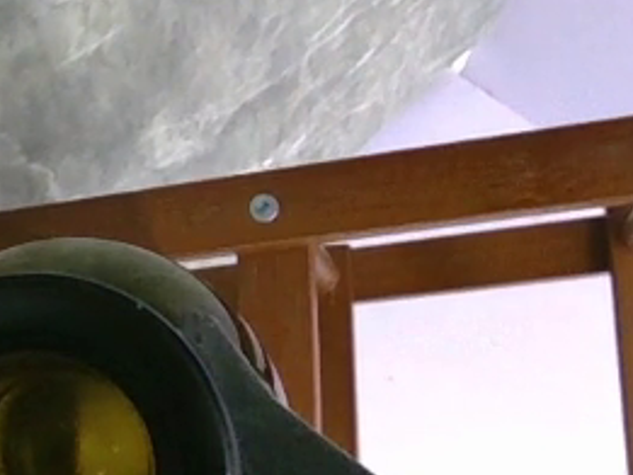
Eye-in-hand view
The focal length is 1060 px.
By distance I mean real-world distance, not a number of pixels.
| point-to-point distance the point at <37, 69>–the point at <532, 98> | 19.7 in |
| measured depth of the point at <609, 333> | 27.2 in |
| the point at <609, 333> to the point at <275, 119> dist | 11.6 in |
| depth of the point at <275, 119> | 19.8 in |
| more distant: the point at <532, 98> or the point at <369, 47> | the point at <532, 98> |
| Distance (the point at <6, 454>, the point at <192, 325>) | 1.0 in |
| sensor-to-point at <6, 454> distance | 4.0 in |
